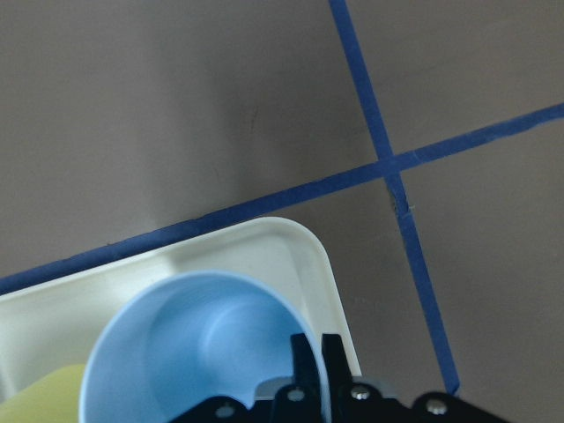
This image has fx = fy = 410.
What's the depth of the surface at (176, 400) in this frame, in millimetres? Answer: The distance from the camera to the surface at (176, 400) is 181 mm.
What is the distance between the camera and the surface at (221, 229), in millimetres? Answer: The range from the camera to the surface at (221, 229) is 236 mm.
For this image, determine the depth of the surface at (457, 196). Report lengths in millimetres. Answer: The surface at (457, 196) is at a depth of 254 mm.
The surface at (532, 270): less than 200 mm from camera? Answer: nope
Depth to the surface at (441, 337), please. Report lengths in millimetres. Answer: In this image, the depth of the surface at (441, 337) is roughly 257 mm.
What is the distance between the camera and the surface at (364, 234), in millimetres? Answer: The camera sees the surface at (364, 234) at a depth of 250 mm.
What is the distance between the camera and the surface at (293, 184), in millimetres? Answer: The z-distance from the camera to the surface at (293, 184) is 244 mm.
